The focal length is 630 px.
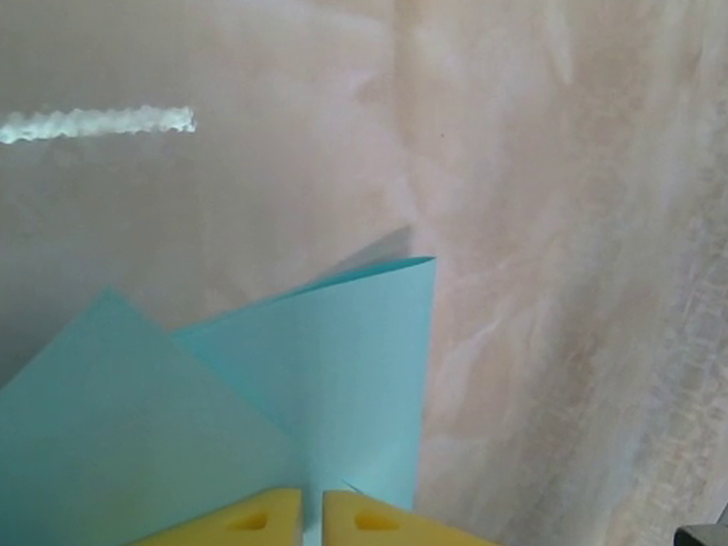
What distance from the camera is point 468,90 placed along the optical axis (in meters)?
0.102

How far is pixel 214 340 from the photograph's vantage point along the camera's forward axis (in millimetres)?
73

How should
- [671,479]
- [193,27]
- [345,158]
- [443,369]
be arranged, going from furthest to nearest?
[671,479] → [443,369] → [345,158] → [193,27]

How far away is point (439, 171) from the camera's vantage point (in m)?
0.102

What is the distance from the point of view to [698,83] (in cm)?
19.5

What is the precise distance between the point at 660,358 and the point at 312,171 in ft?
0.685

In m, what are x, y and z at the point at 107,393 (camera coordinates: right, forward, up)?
(-0.027, 0.063, -0.013)

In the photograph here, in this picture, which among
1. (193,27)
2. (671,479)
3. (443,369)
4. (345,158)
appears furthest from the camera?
(671,479)

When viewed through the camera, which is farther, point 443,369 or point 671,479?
point 671,479

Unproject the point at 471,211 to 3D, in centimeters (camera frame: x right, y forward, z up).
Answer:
(1.9, 11.3, 1.1)

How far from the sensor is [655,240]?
0.203 metres

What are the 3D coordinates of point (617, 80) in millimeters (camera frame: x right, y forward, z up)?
(57, 148, 43)

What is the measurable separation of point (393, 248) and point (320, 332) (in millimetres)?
19

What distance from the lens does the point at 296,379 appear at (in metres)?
0.086

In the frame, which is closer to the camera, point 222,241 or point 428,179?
point 222,241

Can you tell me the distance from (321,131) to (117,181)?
1.13 inches

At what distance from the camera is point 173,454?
0.072 m

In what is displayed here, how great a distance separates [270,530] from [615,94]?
0.124 meters

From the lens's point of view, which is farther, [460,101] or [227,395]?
[460,101]

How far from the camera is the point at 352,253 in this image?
89 millimetres

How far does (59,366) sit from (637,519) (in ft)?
0.987

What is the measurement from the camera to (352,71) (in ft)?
0.264

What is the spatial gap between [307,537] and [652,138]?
14.0 centimetres
